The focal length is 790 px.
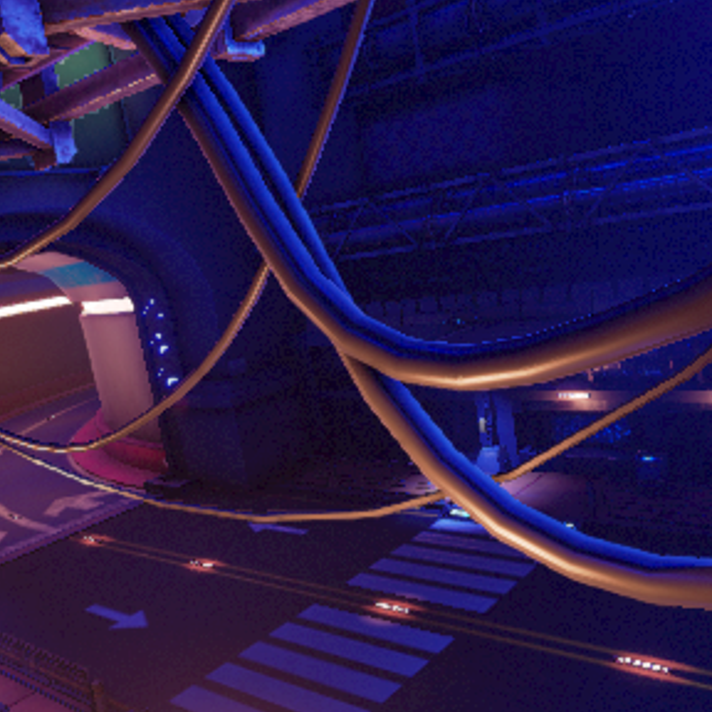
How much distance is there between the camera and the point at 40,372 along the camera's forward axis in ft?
228

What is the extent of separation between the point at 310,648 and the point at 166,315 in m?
18.5

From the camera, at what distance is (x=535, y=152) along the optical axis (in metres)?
31.4

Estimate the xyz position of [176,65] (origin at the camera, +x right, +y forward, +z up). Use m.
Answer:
(-0.90, 4.03, 1.44)

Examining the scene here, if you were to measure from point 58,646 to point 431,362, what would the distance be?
836 inches

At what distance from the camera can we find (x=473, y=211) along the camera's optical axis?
26456mm

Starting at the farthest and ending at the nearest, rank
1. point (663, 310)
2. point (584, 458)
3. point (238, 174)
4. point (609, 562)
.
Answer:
point (584, 458) → point (238, 174) → point (609, 562) → point (663, 310)

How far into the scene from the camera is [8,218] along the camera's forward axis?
28.2 meters

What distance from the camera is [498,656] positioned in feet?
56.7

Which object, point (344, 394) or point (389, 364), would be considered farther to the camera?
point (344, 394)

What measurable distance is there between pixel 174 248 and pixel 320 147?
92.3 ft

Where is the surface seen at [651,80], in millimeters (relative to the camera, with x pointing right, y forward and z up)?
(12346, 34095, 11441)

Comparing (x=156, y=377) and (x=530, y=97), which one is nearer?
(x=530, y=97)

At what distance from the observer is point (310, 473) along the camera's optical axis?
32987mm

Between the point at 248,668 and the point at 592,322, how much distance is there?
17.6 m

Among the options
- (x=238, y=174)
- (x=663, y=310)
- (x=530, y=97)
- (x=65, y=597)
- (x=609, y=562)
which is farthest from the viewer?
(x=530, y=97)

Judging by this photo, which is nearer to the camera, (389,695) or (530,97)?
(389,695)

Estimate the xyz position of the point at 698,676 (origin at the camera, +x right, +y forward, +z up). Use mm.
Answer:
(6782, 15455, -6396)

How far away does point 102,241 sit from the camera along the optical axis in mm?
31087

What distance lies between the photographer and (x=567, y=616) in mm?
18500

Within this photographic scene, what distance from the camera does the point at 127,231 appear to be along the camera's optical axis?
30.7 m

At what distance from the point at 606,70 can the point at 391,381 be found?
36.0m

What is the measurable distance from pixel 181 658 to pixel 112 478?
781 inches
